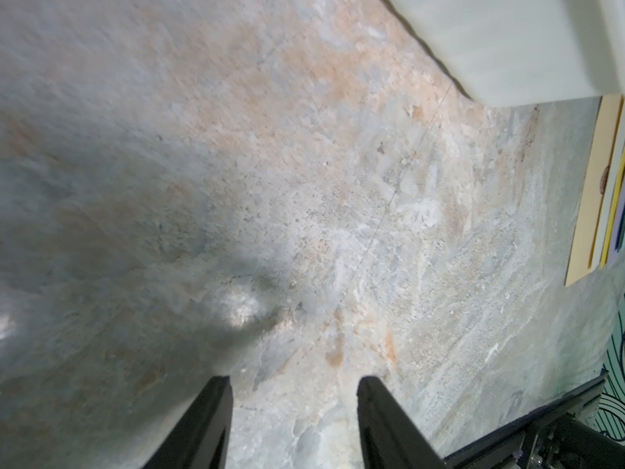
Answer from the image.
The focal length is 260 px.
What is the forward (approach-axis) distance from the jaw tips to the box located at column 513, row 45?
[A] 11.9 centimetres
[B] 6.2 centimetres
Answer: B
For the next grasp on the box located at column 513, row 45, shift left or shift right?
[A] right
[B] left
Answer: A
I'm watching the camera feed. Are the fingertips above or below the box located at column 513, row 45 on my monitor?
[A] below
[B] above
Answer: A
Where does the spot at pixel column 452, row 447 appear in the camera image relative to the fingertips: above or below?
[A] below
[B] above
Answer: A
